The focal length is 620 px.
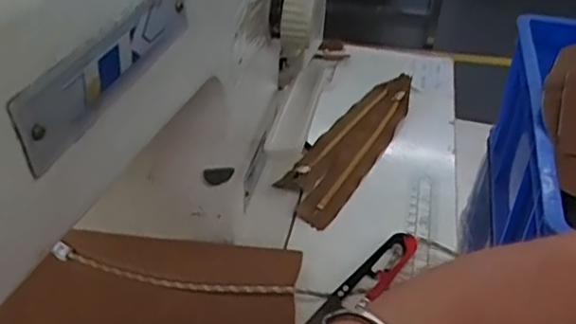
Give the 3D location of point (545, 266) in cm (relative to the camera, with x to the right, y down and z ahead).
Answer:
(13.1, 5.3, 31.3)

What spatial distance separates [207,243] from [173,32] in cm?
16.2

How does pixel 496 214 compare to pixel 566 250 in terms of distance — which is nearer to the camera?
pixel 566 250

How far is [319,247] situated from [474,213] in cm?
50.5

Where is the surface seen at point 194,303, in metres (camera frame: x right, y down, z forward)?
(-0.052, 0.080, 0.346)

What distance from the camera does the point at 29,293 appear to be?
0.35 m

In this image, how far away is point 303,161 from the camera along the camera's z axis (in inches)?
18.55

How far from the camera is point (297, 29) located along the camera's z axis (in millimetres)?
363

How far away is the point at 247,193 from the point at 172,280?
0.07 m

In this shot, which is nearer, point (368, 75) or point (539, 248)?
point (539, 248)

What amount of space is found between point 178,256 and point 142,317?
41mm

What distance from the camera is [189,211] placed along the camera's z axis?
35.8 centimetres

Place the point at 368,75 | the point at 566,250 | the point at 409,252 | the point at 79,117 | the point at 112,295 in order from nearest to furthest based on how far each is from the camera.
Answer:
1. the point at 79,117
2. the point at 566,250
3. the point at 112,295
4. the point at 409,252
5. the point at 368,75

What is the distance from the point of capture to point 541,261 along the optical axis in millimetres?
314

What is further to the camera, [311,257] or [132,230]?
[311,257]

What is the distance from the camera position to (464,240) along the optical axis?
0.85m

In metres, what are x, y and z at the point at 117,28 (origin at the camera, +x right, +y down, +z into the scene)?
(-0.055, -0.043, 0.199)

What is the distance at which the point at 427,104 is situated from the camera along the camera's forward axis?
2.024 feet

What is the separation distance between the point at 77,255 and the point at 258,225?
11.8 cm

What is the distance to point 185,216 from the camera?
0.36m

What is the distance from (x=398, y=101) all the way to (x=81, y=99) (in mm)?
393

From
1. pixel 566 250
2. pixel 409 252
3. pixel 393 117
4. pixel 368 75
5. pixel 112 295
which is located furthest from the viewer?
pixel 368 75

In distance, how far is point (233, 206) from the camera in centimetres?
37.9
